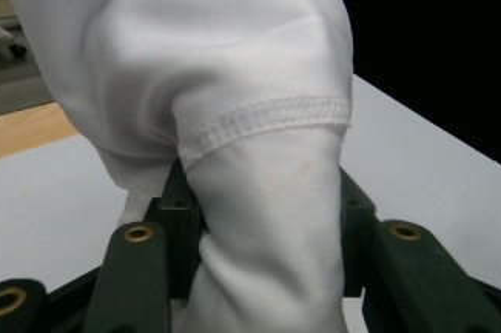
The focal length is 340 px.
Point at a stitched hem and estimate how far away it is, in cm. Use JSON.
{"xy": [309, 110], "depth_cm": 7.0}
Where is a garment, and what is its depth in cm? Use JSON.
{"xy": [196, 63], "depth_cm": 7.2}
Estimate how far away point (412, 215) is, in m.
0.334
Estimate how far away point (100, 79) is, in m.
0.085
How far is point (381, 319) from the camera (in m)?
0.069
